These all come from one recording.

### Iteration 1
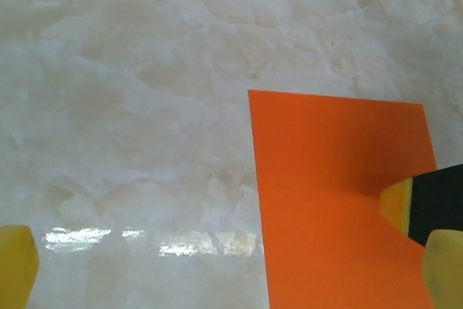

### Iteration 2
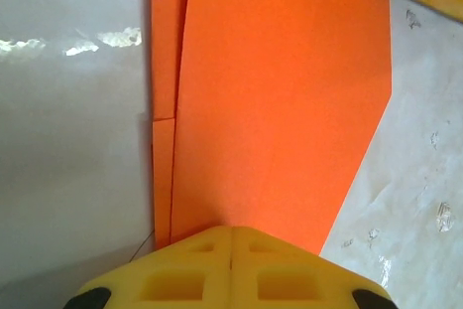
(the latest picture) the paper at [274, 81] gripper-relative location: 1 cm to the right, then 3 cm up, then 2 cm forward

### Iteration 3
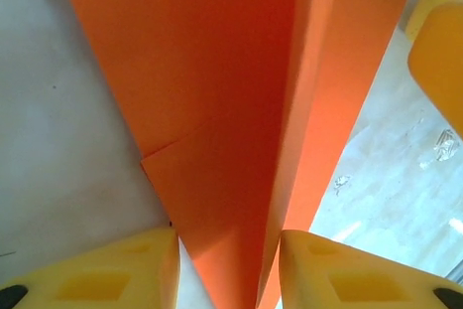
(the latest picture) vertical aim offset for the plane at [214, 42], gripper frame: 5 cm up
